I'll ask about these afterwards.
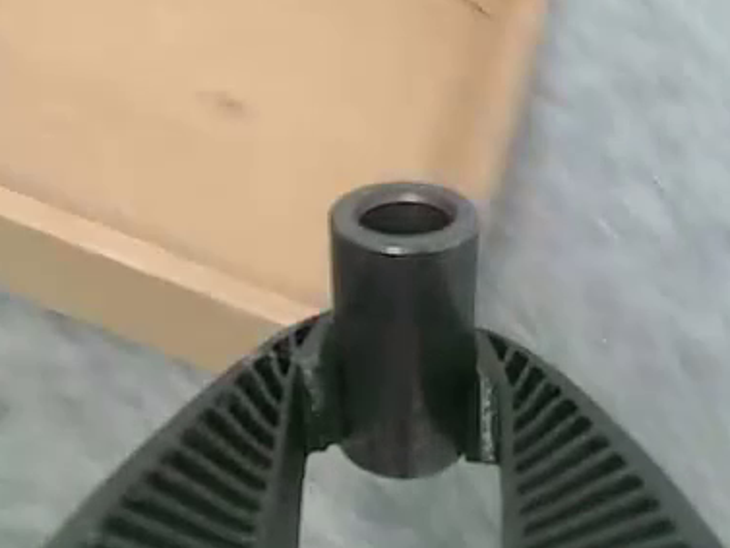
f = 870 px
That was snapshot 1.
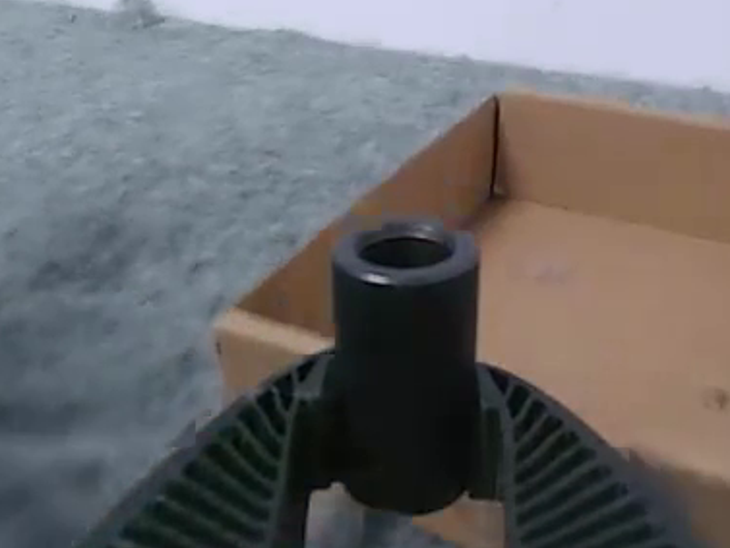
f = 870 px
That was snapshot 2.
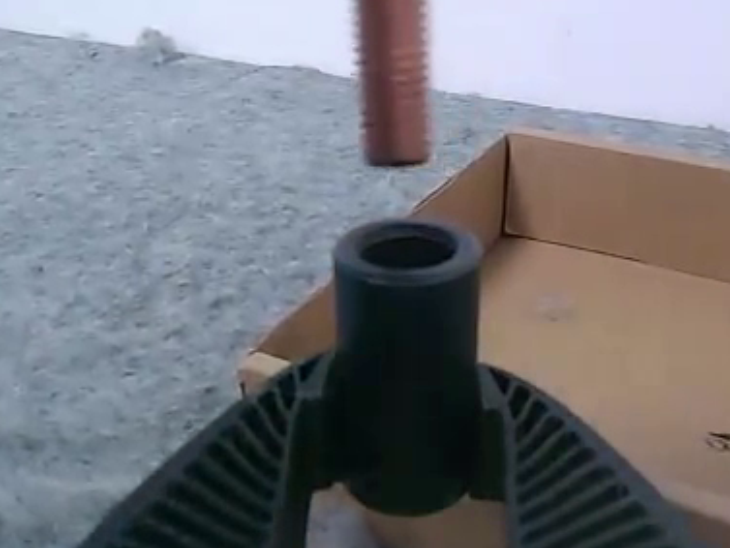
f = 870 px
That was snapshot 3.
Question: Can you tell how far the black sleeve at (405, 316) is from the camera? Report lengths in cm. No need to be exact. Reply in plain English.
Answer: About 11 centimetres.

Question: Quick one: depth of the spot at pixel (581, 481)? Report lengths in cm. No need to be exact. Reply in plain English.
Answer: That's 10 centimetres.

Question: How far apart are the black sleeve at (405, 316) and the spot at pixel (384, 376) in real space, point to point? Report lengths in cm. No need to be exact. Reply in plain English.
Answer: Best guess: 1 centimetre.

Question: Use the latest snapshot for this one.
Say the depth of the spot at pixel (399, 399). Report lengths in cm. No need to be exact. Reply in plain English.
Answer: Estimated at 12 centimetres.

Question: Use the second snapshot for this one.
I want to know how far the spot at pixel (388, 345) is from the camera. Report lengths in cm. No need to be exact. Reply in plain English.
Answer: About 11 centimetres from the camera.

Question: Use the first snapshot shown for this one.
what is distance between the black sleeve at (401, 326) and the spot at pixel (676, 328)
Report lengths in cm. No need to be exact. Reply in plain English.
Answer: It comes to 19 centimetres.

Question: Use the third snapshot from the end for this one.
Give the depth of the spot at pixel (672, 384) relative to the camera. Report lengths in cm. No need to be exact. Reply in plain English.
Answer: 26 centimetres or so.

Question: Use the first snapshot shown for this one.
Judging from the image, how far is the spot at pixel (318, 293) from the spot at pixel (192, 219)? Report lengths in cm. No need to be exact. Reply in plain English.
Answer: Roughly 4 centimetres.

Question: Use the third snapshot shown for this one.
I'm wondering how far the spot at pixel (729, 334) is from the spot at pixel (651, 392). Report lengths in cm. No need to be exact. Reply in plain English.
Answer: They're about 4 centimetres apart.

